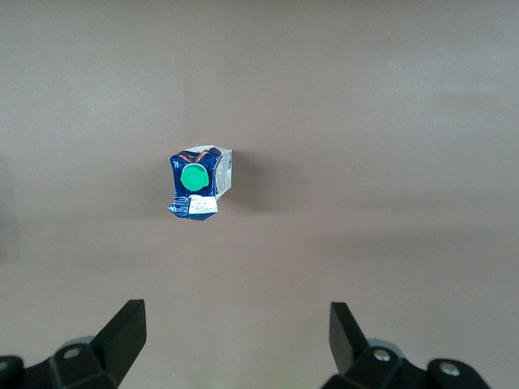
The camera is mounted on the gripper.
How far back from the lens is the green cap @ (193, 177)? Maybe 38.2 cm.
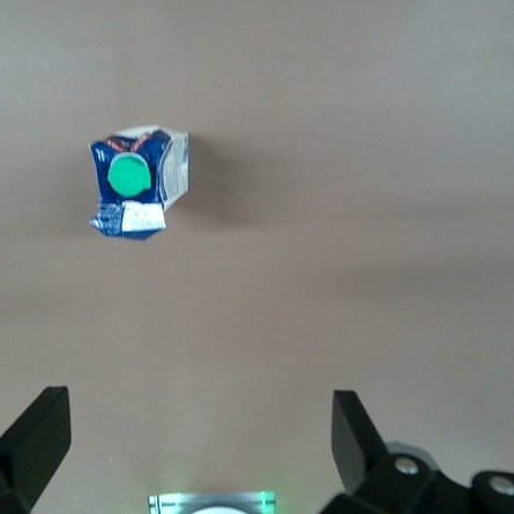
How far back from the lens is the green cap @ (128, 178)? Maybe 35.6 cm.
